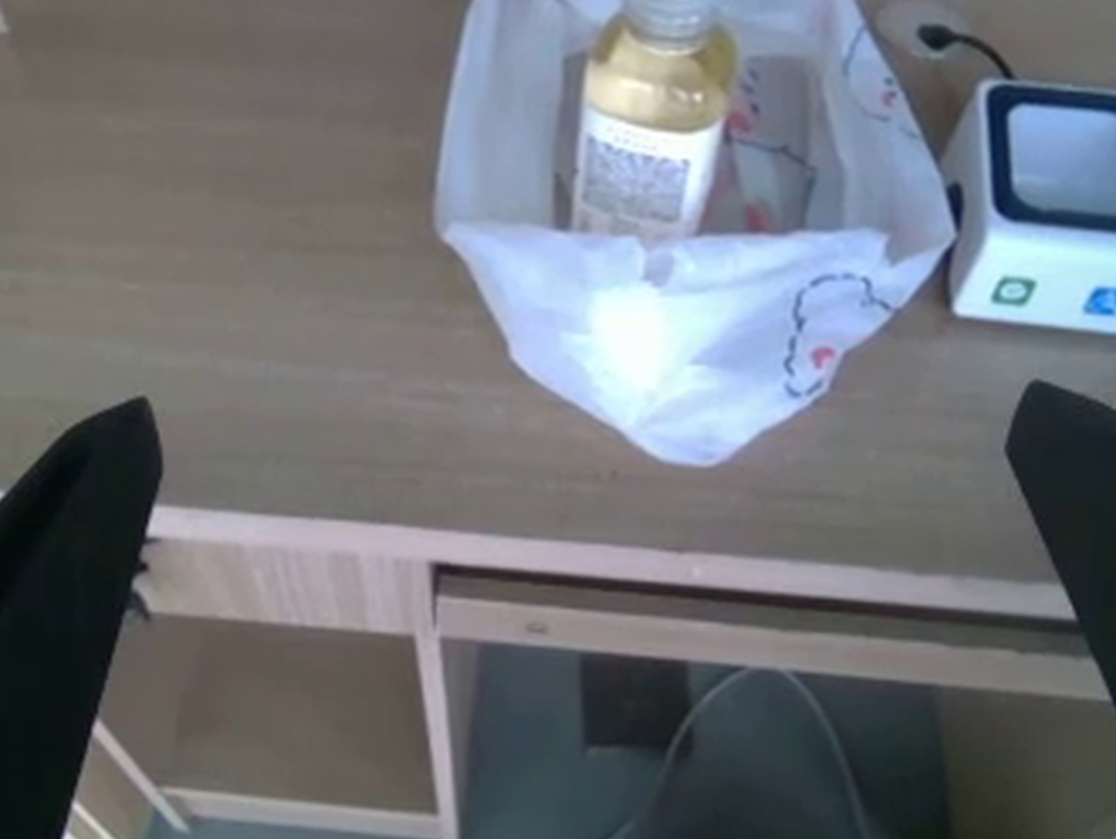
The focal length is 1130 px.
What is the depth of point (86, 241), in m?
0.601
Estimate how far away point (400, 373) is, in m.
0.553
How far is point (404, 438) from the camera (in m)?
0.531
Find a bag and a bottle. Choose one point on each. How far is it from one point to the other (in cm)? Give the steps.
Bag: at (691, 336), depth ~ 45.4 cm
Bottle: at (661, 62), depth ~ 45.6 cm
Gap in the image plane ~ 11.2 cm
Depth gap = 45.6 - 45.4 = 0.2 cm
Distance = sqrt(gap in the image plane**2 + depth gap**2) = sqrt(11.2**2 + 0.2**2) = 11.2 cm
